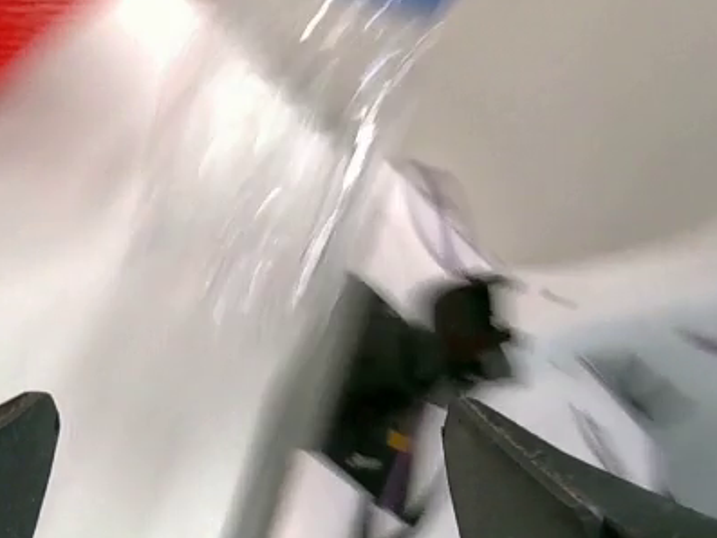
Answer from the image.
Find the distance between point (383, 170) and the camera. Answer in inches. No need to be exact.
It's roughly 30 inches from the lens.
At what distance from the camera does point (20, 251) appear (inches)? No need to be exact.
Roughly 16 inches from the viewpoint.
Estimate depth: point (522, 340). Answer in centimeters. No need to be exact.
Roughly 50 centimeters.
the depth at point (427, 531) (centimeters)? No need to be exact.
The depth is 58 centimeters.
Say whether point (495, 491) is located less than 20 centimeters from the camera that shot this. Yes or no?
yes
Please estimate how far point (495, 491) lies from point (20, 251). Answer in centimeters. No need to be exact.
My estimate is 37 centimeters.
